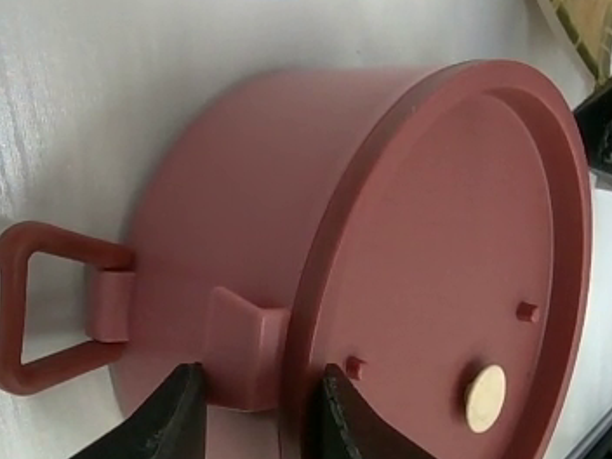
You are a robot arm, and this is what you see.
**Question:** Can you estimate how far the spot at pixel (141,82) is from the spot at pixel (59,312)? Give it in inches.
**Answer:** Approx. 2.4 inches.

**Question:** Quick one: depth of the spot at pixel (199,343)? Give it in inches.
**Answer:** Approx. 5.7 inches.

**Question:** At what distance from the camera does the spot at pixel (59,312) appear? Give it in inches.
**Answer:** Approx. 6.4 inches.

